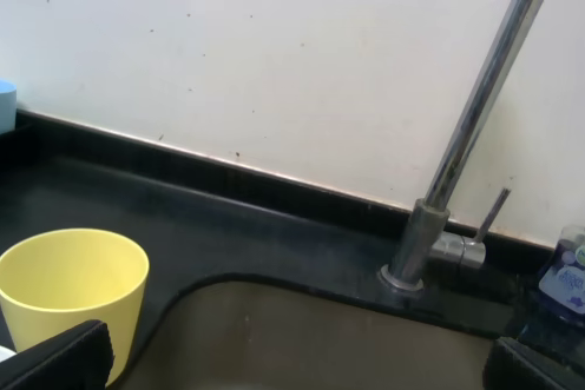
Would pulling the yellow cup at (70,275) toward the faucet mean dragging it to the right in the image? yes
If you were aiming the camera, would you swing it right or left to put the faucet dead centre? right
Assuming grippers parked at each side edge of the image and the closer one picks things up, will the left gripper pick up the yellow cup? yes
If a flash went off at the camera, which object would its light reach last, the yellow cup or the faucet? the faucet
